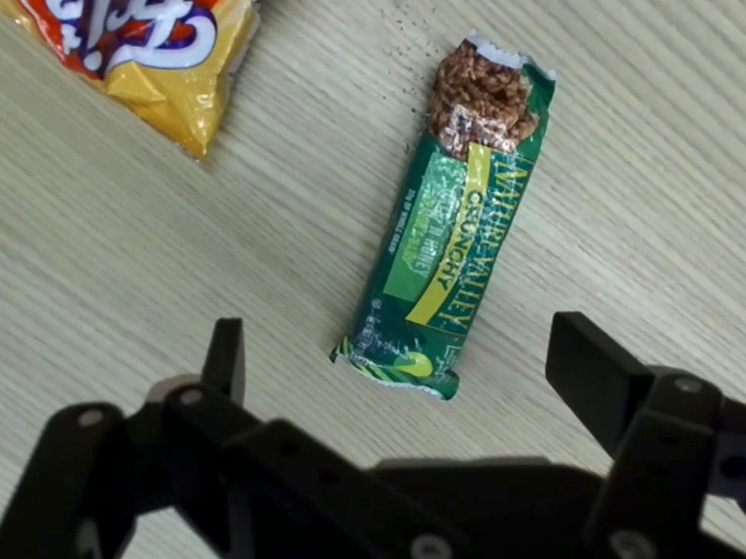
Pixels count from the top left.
Query: Teleop here, how wide is the Nature Valley Crunchy bar so I can set the jaws in cm? A rough figure will do. Digits only.
Result: 4
Query: How long is the Nature Valley Crunchy bar from one end to the other in cm? A rough figure will do. Digits only.
Result: 12
Query: Find the distance between the Nature Valley Crunchy bar and the camera. (in cm) A rough figure will do. Digits only.
Result: 20
